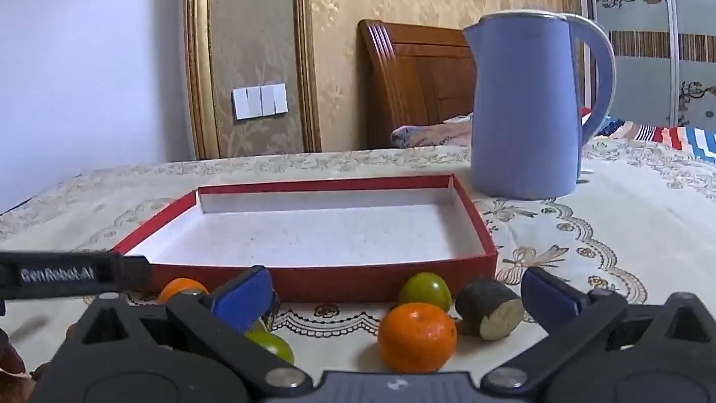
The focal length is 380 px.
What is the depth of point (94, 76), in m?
0.79
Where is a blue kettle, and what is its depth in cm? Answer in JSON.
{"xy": [529, 135], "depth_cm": 43.9}
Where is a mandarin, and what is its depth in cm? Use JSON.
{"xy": [416, 335], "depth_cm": 18.9}
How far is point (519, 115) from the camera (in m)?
0.44
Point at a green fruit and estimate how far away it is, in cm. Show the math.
Position in the image: (427, 289)
Opposite edges: (403, 286), (450, 294)
Size in the image = √((450 - 403)² + (294 - 286)²) = 48 px
Real size ≈ 3.1 cm
Distance = focal length · real size / size in the image = 380 · 3.1 / 48 = 24.5 cm
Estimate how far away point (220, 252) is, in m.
0.34
